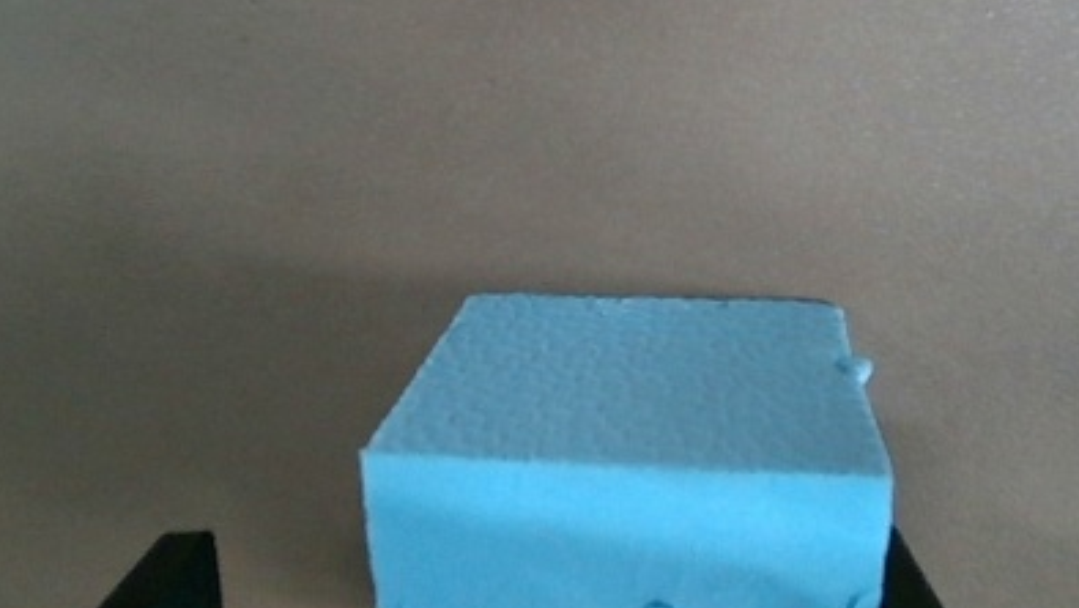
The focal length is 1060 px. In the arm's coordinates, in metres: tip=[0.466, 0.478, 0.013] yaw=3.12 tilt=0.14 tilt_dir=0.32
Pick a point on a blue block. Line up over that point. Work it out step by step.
Blue block: pixel (623, 579)
Going straight down, the gripper lands at: (534, 557)
Offset right in the picture ~ 0.019 m
Offset up in the picture ~ 0.022 m (as if seen from straight overhead; perspective puts the point's pixel below the landing spot)
Picture right, in the arm's axes = (cos(yaw), sin(yaw)) = (cos(3.12), sin(3.12)) = (-1.000, 0.022)
Picture up, in the arm's axes = (-sin(yaw), cos(yaw)) = (-0.022, -1.000)
Move = offset right * picture right + offset up * picture up = 0.019 * (-1.000, 0.022) + 0.022 * (-0.022, -1.000) = (-0.019, -0.022) m
Goal = tip + move = (0.466, 0.478) + (-0.019, -0.022) = (0.447, 0.456) m
Length of the move = sqrt((-0.019)**2 + (-0.022)**2) = 0.029 m
Already lined up (within 0.02 m)? 0.029 >= 0.02, so no
